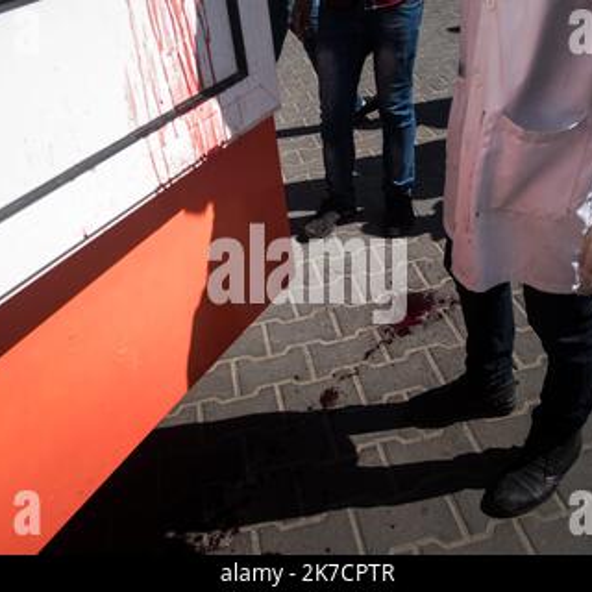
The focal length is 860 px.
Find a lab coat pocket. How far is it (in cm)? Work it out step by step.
Position in the image: (533, 169)
Edges: (481, 193), (587, 141)
Apparent size = sqrt((587 - 481)^2 + (193 - 141)^2) = 118 px
True size ≈ 16.7 cm
Depth = focal length * true size / apparent size = 860 * 16.7 / 118 = 121.7 cm
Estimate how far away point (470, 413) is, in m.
1.666
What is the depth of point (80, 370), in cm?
109.9
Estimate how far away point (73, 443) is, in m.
1.117
